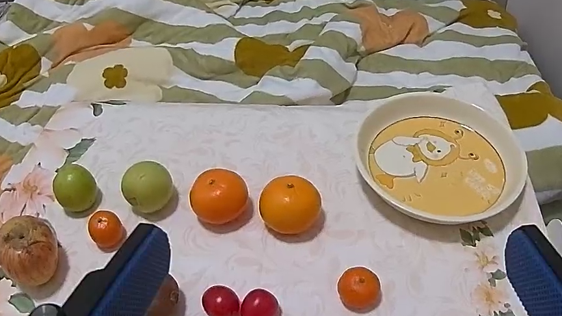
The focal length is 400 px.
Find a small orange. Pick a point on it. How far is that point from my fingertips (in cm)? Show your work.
Where the fingertips would meet: pixel (338, 226), depth: about 12.9 cm
Small orange: pixel (220, 199), depth: about 36.1 cm
Forward = object depth - fingertip depth = 36.1 - 12.9 = 23.2 cm
Right of the fingertips: about -10.9 cm
Down from the fingertips: about 4.1 cm
Straight-line distance = sqrt(forward^2 + right^2 + down^2) = sqrt(23.2^2 + (-10.9)^2 + 4.1^2) = 26.0 cm
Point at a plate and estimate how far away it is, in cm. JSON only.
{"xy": [437, 158], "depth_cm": 45.5}
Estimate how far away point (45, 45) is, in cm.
88.8
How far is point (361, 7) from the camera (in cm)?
110.0
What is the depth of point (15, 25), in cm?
92.2
